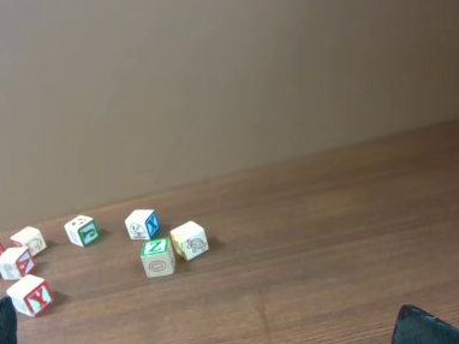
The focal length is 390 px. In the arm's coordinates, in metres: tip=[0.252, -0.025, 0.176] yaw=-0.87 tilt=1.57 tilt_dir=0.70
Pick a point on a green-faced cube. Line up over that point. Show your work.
Green-faced cube: at (156, 255)
Spot straight below the gripper: below the picture
Gap right in the picture ≈ -0.089 m
Gap up in the picture ≈ 0.281 m
Picture right, in the arm's axes = (cos(yaw), sin(yaw)) = (cos(-0.87), sin(-0.87)) = (0.645, -0.764)
Picture up, in the arm's axes = (-sin(yaw), cos(yaw)) = (0.764, 0.645)
Move = gap right × picture right + gap up × picture up = -0.089 × (0.645, -0.764) + 0.281 × (0.764, 0.645) = (0.157, 0.249) m
New position = tip + move = (0.252, -0.025) + (0.157, 0.249) = (0.409, 0.224) m
Distance to move = √(0.157² + 0.249²) = 0.294 m
Already lined up (within 0.02 m)? 0.294 ≥ 0.02, so no
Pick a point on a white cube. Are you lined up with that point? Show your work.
White cube: at (189, 235)
Spot straight below the gripper: below the picture
Gap right in the picture ≈ -0.053 m
Gap up in the picture ≈ 0.308 m
Picture right, in the arm's axes = (cos(yaw), sin(yaw)) = (cos(-0.87), sin(-0.87)) = (0.645, -0.764)
Picture up, in the arm's axes = (-sin(yaw), cos(yaw)) = (0.764, 0.645)
Move = gap right × picture right + gap up × picture up = -0.053 × (0.645, -0.764) + 0.308 × (0.764, 0.645) = (0.201, 0.239) m
New position = tip + move = (0.252, -0.025) + (0.201, 0.239) = (0.453, 0.214) m
Distance to move = √(0.201² + 0.239²) = 0.312 m
Lined up (within 0.02 m)? 0.312 ≥ 0.02, so no
